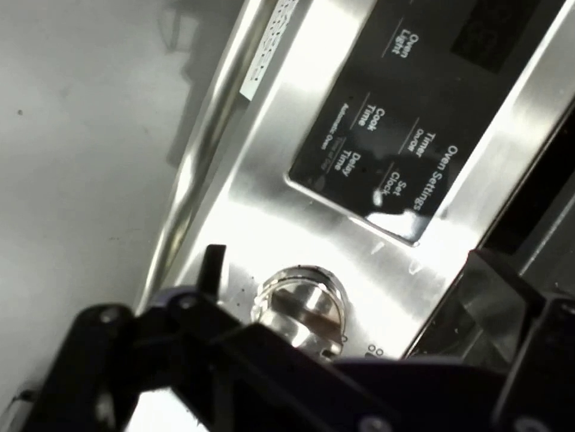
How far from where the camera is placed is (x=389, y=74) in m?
0.218

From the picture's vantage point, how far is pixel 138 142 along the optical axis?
43.78 inches

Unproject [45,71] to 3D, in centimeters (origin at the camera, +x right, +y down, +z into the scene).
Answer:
(-56.7, -34.0, 100.8)

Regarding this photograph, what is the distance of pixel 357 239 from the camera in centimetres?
23.7

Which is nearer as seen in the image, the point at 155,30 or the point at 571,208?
the point at 571,208

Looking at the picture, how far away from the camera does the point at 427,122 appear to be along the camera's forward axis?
22.3cm

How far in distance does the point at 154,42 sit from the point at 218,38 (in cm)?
15.4

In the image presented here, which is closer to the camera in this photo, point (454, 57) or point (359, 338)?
point (454, 57)

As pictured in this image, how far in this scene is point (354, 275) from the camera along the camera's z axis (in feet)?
0.793

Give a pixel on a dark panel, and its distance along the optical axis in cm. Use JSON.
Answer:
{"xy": [381, 120], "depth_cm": 22.3}

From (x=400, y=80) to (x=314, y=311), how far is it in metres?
0.123

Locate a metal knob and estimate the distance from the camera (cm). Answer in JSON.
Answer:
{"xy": [303, 303], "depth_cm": 22.6}

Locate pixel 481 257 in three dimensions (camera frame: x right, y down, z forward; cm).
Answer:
(6.7, 1.4, 15.5)

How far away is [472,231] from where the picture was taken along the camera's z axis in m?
0.231

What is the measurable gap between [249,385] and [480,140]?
0.606 ft

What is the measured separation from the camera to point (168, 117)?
1.107 m

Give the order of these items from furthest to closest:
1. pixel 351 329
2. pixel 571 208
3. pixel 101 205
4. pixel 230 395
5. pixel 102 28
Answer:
1. pixel 101 205
2. pixel 102 28
3. pixel 351 329
4. pixel 571 208
5. pixel 230 395

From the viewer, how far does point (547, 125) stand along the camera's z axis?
219 mm

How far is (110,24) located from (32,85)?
0.237 metres
